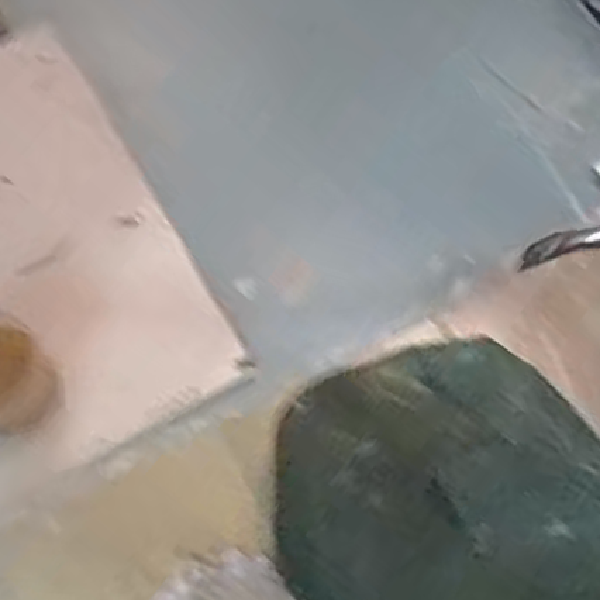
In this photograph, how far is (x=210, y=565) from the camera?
742 millimetres

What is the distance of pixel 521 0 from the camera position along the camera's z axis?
979 millimetres

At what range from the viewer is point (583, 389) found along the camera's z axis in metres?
0.846

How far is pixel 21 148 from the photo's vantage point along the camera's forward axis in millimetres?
915

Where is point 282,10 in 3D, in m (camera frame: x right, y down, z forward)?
(-0.017, -0.277, 0.981)

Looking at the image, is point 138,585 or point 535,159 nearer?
point 138,585

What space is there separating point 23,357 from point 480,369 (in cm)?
34.6

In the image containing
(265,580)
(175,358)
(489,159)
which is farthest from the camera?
(489,159)

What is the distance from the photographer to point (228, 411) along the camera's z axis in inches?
32.26

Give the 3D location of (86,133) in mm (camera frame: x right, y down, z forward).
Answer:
(-191, -149, 924)

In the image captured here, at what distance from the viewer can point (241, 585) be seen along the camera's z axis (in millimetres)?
743

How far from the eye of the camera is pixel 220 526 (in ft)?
2.560

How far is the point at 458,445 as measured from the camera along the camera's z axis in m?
0.590

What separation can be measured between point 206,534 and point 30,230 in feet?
1.009

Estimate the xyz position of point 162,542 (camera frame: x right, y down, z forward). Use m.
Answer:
(-0.104, 0.184, 0.775)

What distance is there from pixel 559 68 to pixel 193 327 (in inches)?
16.56

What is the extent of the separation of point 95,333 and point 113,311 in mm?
24

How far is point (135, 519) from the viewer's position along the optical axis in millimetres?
785

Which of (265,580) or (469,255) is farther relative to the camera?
(469,255)

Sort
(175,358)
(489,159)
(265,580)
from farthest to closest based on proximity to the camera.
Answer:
(489,159)
(175,358)
(265,580)

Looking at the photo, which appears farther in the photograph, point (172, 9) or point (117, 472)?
point (172, 9)

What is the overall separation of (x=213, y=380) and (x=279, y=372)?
56 millimetres

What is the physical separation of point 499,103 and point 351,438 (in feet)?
1.382
